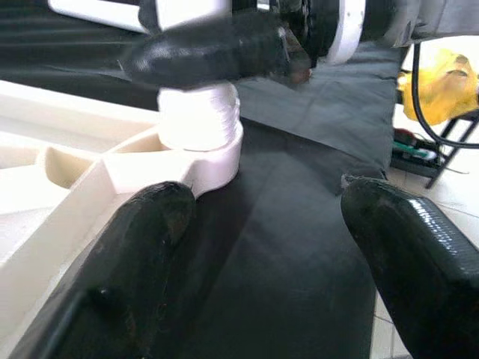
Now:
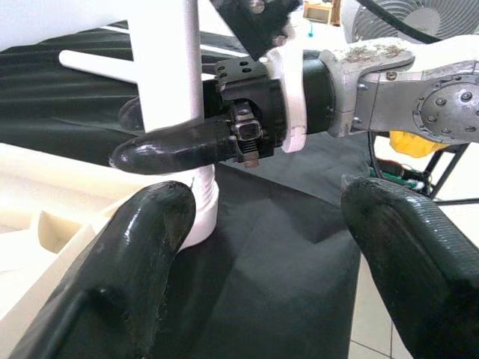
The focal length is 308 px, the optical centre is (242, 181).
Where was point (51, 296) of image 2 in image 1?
on the gripper
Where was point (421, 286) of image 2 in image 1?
on the gripper
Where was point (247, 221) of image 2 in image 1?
[259, 172]
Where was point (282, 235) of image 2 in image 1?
[299, 188]
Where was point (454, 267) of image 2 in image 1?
on the gripper
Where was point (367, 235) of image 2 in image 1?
on the gripper
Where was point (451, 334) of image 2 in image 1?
on the gripper
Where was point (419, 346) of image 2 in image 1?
on the gripper
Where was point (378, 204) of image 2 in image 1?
on the gripper
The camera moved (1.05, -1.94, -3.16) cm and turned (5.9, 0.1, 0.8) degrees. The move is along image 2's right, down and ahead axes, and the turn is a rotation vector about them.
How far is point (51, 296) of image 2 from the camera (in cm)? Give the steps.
In image 1: it moves with the camera, so can't triangulate
Depth by eye ≈ 5.9 cm
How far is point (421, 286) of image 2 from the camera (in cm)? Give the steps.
In image 1: it moves with the camera, so can't triangulate
Depth by eye ≈ 6.3 cm
